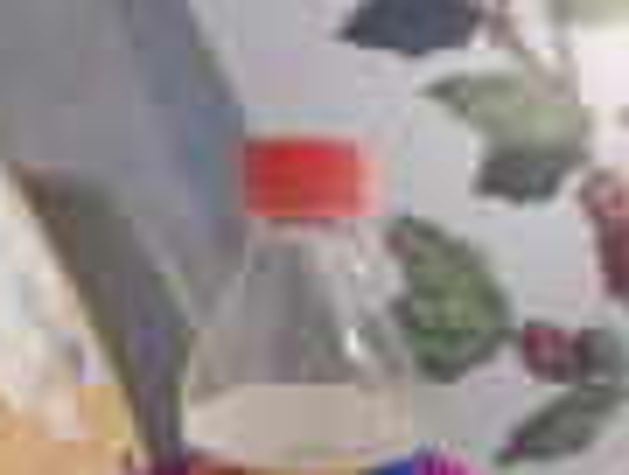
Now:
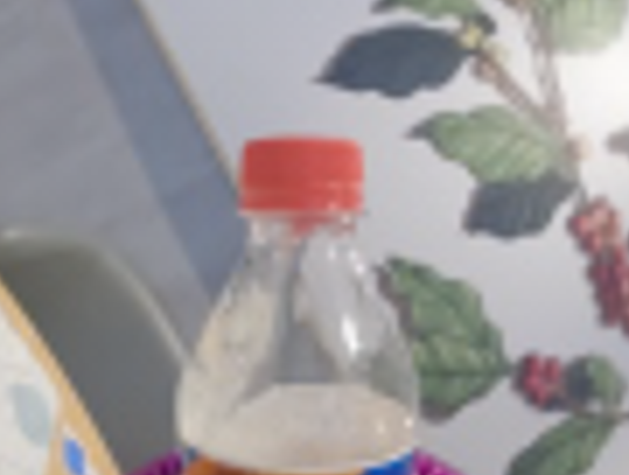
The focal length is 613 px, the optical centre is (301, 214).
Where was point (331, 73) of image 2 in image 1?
[350, 30]
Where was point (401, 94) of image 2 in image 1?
[417, 53]
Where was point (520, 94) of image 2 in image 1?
[534, 61]
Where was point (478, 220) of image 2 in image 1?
[490, 182]
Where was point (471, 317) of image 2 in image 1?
[479, 279]
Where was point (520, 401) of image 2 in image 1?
[525, 369]
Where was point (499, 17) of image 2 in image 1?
out of view
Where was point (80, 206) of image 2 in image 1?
[92, 151]
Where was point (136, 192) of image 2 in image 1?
[149, 139]
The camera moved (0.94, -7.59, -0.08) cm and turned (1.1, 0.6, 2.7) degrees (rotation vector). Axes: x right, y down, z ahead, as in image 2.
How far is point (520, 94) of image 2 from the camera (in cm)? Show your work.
In image 1: (534, 61)
Lens distortion: too large to triangulate
Depth ~ 135.4 cm
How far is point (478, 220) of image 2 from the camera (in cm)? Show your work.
In image 1: (490, 182)
Lens distortion: too large to triangulate
Depth ~ 132.3 cm
